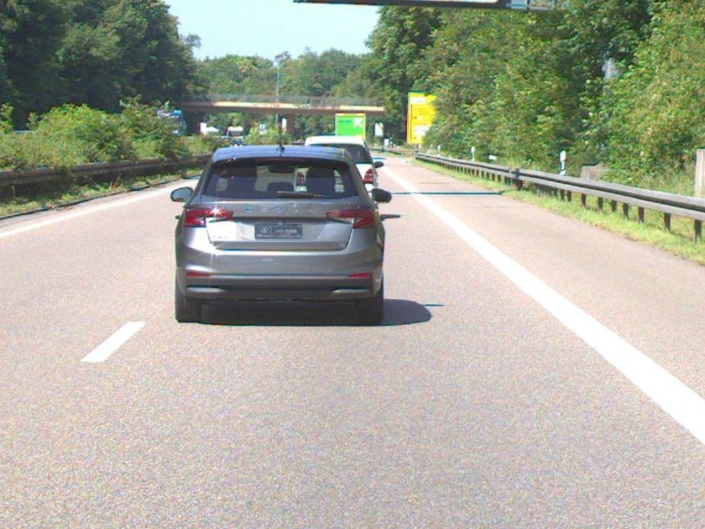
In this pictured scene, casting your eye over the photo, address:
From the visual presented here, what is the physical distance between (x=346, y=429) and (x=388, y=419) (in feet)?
1.88

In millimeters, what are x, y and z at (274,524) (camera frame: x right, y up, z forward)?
(-306, -1001, 11197)

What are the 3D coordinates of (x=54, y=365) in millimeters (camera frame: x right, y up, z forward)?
(-1910, -641, 18481)

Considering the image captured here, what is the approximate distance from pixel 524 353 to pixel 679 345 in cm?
148

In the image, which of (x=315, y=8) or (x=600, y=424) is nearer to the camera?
(x=600, y=424)

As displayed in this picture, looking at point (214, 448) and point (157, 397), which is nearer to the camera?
point (214, 448)

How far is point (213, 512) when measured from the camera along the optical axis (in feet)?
37.9

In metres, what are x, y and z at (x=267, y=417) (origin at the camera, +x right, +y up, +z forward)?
(-0.45, -0.81, 15.32)

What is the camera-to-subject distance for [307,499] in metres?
12.1

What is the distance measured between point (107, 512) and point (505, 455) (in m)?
2.75

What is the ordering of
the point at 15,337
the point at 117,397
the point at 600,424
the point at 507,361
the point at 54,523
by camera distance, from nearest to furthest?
the point at 54,523 → the point at 600,424 → the point at 117,397 → the point at 507,361 → the point at 15,337

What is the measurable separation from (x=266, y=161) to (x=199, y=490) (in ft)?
34.3

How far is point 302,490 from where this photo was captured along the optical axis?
1235cm

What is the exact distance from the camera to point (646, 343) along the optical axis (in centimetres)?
2102

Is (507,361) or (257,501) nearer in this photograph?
(257,501)

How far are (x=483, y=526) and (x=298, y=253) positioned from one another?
35.7ft

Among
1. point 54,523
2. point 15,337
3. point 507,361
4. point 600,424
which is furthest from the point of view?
point 15,337

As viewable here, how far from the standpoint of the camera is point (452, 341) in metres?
21.2

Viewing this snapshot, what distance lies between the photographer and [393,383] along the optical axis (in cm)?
1745

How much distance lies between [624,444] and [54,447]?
9.19ft

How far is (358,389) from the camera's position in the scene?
17.2 meters

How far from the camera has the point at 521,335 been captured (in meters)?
21.7

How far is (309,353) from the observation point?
19694 millimetres
